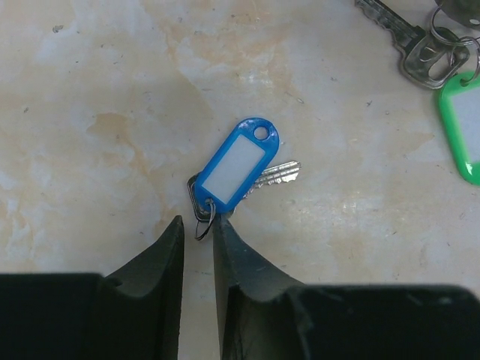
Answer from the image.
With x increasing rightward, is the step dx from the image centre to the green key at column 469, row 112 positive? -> Yes.
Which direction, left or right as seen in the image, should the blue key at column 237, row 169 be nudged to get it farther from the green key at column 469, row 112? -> Left.
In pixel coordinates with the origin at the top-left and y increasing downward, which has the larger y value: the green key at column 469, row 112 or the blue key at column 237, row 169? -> The blue key.
